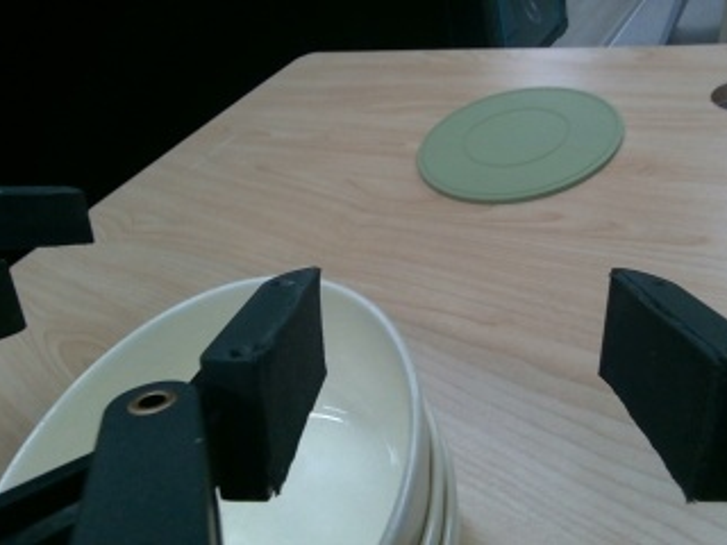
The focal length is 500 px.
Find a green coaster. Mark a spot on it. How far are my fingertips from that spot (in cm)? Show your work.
Where the fingertips would meet: pixel (462, 301), depth ~ 11.2 cm
Green coaster: pixel (516, 146), depth ~ 38.0 cm
Ahead = object depth - fingertip depth = 38.0 - 11.2 = 26.8 cm
Right of the fingertips ~ 6.3 cm
Down from the fingertips ~ -10.3 cm
Distance = sqrt(ahead**2 + right**2 + down**2) = sqrt(26.8**2 + 6.3**2 + (-10.3)**2) = 29.4 cm
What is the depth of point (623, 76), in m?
0.424
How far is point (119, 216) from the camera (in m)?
0.488
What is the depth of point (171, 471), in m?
0.052
